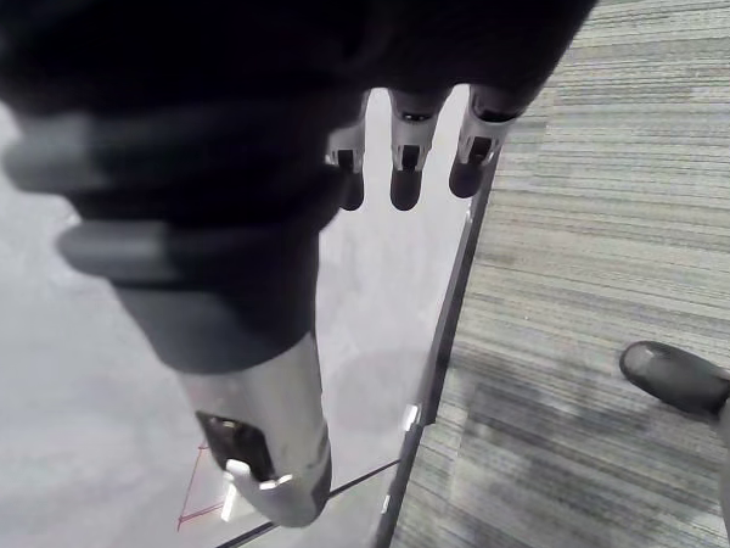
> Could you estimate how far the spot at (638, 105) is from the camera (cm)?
About 63.4 cm from the camera.
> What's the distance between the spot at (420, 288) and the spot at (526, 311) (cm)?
Around 23.1 cm.
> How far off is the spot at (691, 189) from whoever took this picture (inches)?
It's about 22.5 in away.
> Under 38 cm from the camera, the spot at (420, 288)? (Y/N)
N
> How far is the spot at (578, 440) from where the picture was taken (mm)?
Estimated at 558 mm.
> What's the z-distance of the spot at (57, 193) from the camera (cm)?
The depth is 4.3 cm.
